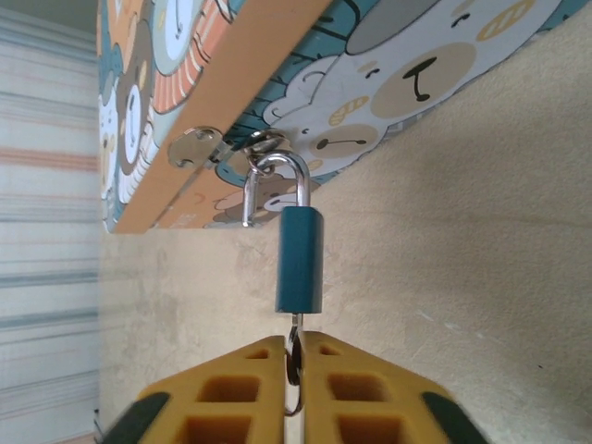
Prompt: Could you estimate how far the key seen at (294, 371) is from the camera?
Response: 9 cm.

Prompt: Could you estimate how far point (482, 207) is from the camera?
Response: 10 cm.

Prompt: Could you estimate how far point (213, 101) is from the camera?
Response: 8 cm.

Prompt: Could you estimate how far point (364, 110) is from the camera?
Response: 10 cm.

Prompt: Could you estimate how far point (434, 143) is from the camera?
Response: 11 cm.

